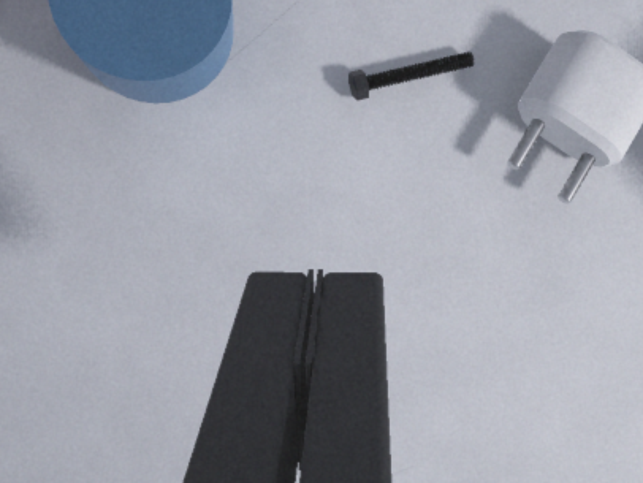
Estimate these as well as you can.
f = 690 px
[INFO] farther item, the cylinder at pixel <143, 2> vs the spot at <387, 236>: The spot at <387, 236>
[INFO] the bolt at pixel <406, 73> distance from lens: 0.208 m
[INFO] the plug at pixel <585, 103> depth estimate: 0.195 m
[INFO] the spot at <575, 379> distance from viewpoint: 0.219 m
